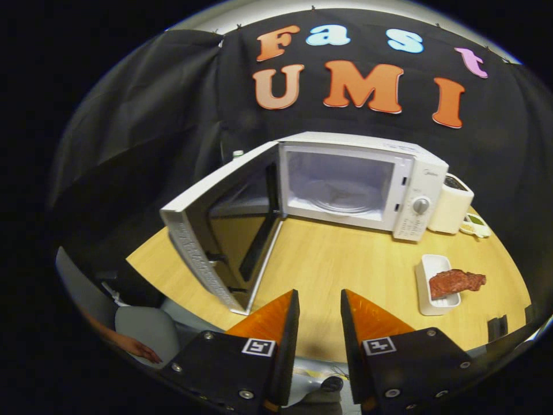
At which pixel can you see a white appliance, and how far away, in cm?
(449, 204), 34.4 cm

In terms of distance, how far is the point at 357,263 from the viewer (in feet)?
1.228

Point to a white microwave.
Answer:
[381, 173]

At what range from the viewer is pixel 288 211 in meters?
0.543

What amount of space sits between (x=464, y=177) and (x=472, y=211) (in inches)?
8.94

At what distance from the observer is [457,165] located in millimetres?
542

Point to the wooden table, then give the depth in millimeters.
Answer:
(334, 259), 396 millimeters

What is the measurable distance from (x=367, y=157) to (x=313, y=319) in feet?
1.280

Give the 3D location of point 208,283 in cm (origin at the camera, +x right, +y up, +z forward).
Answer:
(-10.7, -12.4, 24.5)

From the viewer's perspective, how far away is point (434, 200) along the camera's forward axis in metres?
0.305

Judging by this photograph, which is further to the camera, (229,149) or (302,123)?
(229,149)

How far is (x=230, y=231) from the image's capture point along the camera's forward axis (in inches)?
10.48

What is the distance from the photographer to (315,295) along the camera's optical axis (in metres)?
0.318

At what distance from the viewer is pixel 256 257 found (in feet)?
1.165

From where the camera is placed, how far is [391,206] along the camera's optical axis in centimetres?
38.7

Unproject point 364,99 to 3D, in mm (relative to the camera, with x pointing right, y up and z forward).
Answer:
(346, 553, 630)

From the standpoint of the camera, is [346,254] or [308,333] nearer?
[308,333]

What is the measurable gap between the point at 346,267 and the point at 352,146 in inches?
12.03

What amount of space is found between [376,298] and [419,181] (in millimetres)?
290

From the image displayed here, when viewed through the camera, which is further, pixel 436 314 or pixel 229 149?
pixel 229 149

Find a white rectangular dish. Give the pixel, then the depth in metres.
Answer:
(428, 304), 0.203 metres
